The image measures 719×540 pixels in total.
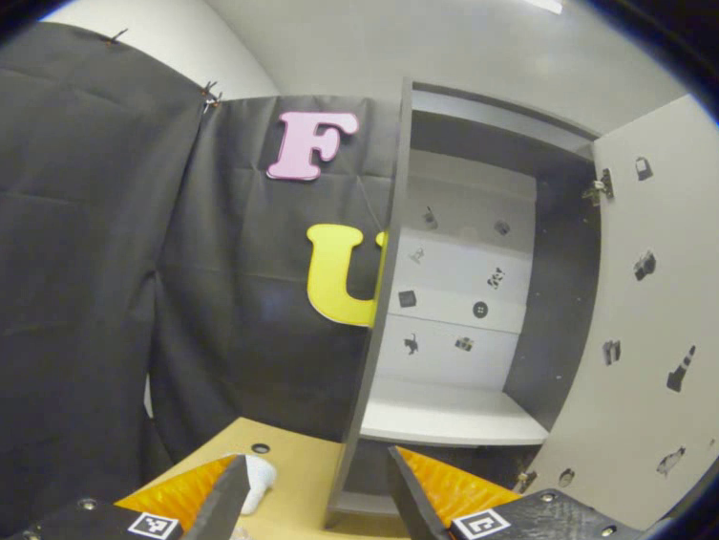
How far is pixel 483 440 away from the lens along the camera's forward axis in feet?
1.585

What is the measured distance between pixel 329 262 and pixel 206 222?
52.8cm

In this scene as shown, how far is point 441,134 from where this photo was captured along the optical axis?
0.640m

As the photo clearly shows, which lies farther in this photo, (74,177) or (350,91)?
(350,91)

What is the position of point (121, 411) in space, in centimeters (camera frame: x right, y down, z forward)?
(-90.5, 60.0, 78.2)

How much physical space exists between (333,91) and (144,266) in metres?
2.431

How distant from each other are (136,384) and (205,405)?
318mm

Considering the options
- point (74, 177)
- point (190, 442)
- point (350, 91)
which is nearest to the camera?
point (74, 177)

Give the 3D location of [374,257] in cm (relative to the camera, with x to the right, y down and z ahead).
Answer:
(5.3, -4.9, 105.0)

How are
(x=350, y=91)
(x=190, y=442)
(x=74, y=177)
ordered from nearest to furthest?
(x=74, y=177)
(x=190, y=442)
(x=350, y=91)

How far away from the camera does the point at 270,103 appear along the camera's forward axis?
1163 mm

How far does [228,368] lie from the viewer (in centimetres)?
105.6

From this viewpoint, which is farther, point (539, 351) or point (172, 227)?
point (172, 227)

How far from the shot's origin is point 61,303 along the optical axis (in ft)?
1.952

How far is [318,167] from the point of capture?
1114 mm

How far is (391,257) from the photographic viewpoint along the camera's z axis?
473 mm

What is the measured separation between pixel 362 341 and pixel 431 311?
32.2cm

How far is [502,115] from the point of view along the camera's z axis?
50.1cm

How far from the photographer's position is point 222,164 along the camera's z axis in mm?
1120

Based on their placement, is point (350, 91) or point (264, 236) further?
point (350, 91)

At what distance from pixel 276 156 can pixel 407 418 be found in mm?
1124

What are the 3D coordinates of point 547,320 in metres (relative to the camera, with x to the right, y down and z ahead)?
(0.481, 0.126, 0.657)

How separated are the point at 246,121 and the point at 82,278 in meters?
0.990
